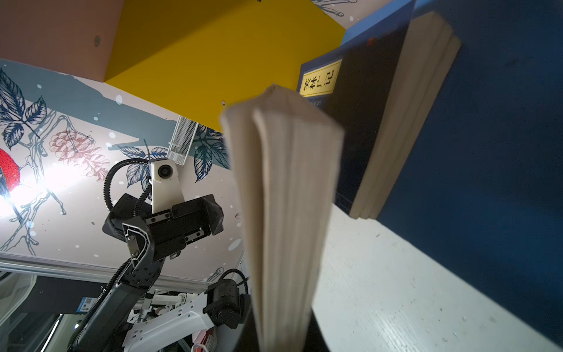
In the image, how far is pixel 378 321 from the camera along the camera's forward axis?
266 millimetres

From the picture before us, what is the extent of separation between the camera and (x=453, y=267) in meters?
0.102

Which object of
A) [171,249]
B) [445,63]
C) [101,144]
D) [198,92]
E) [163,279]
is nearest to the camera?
[445,63]

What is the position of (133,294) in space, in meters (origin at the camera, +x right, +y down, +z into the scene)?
(-0.283, 0.219, 0.379)

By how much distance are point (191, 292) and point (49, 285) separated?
1.624 feet

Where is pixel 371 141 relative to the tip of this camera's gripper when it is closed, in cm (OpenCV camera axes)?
(6.3, -7.1, 4.1)

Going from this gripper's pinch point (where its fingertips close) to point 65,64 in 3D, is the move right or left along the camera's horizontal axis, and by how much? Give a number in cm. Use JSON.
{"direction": "left", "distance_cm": 18.0}

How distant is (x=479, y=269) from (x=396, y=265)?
0.199 metres

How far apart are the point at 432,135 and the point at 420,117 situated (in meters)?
0.014

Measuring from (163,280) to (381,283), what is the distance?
2.669ft

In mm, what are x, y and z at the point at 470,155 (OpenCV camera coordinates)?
(106, -9, 110)

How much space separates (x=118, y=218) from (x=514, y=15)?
50.1 centimetres

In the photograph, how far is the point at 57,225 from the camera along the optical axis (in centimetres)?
63.4

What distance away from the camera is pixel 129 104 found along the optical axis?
1.944 feet

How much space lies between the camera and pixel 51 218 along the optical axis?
623 mm

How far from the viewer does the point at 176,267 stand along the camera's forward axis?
784mm

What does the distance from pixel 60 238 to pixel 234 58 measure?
838 mm

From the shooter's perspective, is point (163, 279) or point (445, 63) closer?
point (445, 63)

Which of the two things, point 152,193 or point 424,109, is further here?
point 152,193

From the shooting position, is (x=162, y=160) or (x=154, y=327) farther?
(x=154, y=327)

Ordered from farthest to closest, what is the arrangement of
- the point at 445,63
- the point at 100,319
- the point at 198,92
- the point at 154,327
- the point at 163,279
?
the point at 163,279 → the point at 154,327 → the point at 100,319 → the point at 198,92 → the point at 445,63

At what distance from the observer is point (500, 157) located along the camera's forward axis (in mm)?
99

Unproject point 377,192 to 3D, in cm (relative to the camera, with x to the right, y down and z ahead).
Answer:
(7.0, 1.3, 14.3)

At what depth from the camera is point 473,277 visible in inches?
3.72

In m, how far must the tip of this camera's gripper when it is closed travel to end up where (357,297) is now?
0.275

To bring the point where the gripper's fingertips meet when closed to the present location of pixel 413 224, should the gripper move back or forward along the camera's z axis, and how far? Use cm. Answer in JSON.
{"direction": "forward", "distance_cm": 3.1}

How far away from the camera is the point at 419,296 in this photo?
23.3cm
